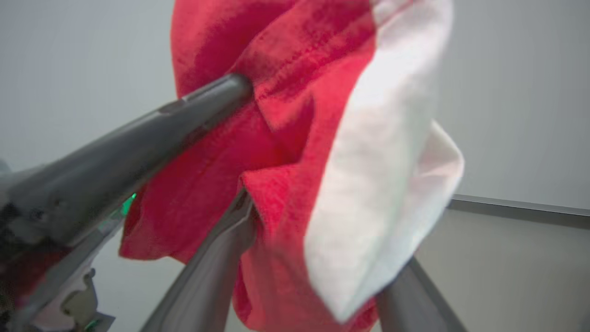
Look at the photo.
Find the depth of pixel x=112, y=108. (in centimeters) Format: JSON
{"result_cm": 52.3}

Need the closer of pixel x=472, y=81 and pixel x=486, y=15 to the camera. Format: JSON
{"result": "pixel x=486, y=15"}

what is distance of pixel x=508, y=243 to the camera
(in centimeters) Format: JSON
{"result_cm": 52.8}

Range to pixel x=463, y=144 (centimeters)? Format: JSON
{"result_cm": 51.4}

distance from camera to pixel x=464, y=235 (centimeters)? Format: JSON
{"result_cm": 58.0}

